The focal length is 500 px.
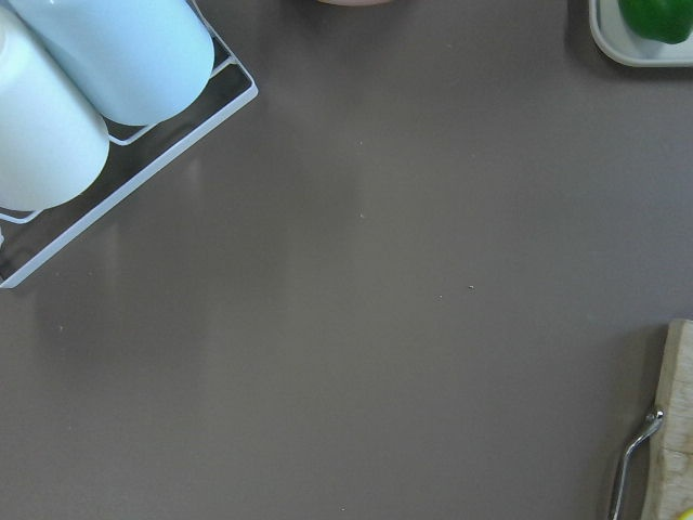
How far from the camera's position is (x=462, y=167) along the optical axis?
1.172ft

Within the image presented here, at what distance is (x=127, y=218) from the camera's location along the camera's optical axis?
359mm

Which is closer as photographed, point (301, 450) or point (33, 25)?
point (33, 25)

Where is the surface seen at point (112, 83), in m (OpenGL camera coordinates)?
(-0.116, 0.088, -0.248)

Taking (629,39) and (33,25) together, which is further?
(629,39)

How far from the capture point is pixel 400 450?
344 mm

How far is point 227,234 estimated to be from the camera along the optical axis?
35.7 cm

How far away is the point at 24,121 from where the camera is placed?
22.4 cm

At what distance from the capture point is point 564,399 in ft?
1.131

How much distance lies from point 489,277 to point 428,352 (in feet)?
0.222

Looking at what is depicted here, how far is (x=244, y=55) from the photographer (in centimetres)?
36.6

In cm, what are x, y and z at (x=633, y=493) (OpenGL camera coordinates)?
(19.4, -15.6, -33.8)

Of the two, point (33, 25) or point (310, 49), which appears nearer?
point (33, 25)

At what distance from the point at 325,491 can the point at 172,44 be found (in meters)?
0.289

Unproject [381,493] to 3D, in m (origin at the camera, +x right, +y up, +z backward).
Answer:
(0.024, -0.157, -0.343)

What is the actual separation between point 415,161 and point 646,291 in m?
0.184

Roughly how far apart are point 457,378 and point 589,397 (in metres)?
0.091

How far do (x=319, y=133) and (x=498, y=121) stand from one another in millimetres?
128

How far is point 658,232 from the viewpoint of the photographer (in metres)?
0.352

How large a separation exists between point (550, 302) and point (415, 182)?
0.413 feet

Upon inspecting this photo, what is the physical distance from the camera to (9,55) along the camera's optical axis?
8.15 inches
